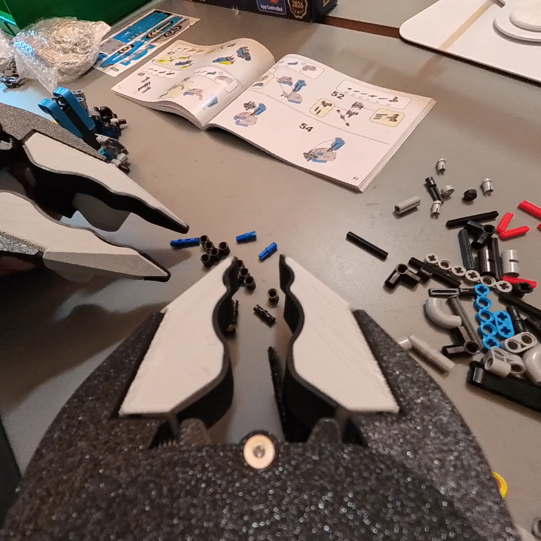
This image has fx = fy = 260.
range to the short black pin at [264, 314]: 6.6 inches
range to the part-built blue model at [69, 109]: 8.7 inches
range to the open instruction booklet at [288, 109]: 10.4 inches
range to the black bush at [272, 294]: 6.9 inches
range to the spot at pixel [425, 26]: 12.2 inches
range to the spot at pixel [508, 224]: 6.9 inches
